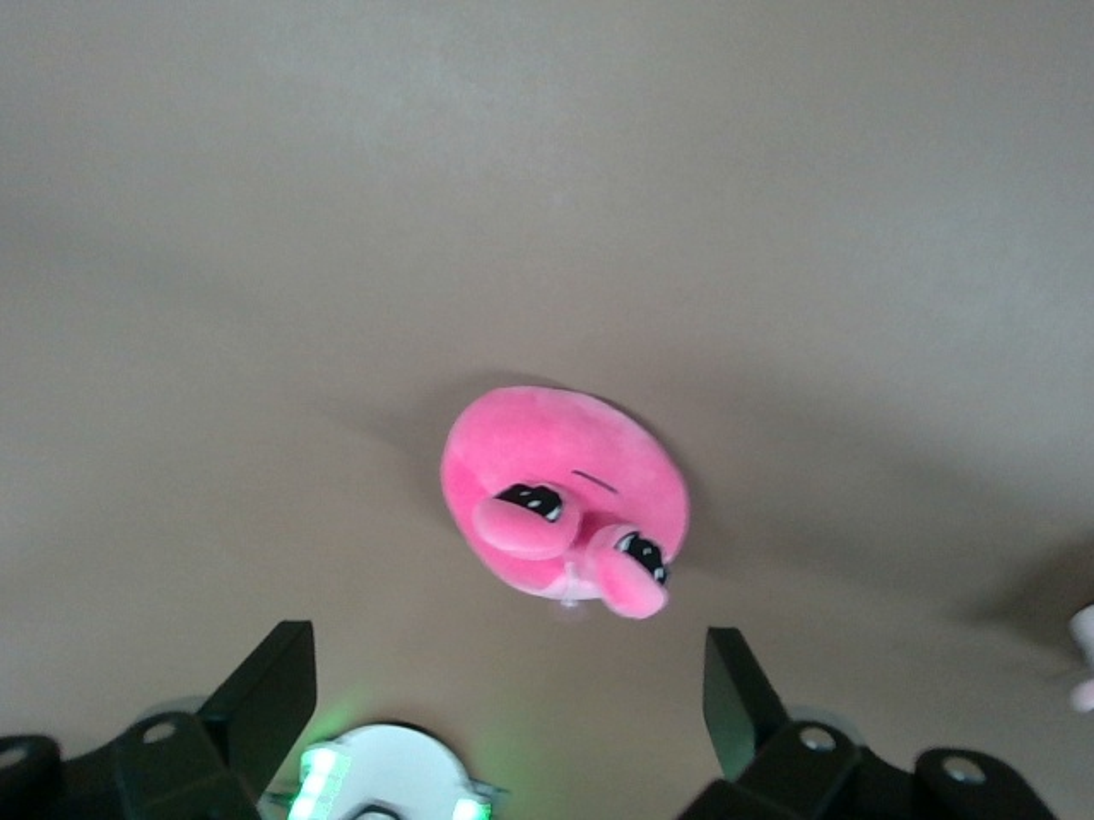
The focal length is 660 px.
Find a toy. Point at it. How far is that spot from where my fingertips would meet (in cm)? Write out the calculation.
Where the fingertips would meet: at (510, 667), depth ≈ 16.4 cm
Toy: at (566, 496), depth ≈ 40.9 cm
Forward = object depth − fingertip depth = 40.9 − 16.4 = 24.5 cm
Right of the fingertips ≈ 1.9 cm
Down from the fingertips ≈ -1.3 cm
Total distance = √(forward² + right² + down²) = √(24.5² + 1.9² + (-1.3)²) = 24.6 cm
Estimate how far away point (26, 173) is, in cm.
52.3
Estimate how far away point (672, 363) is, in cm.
51.9
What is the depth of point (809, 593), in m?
0.564
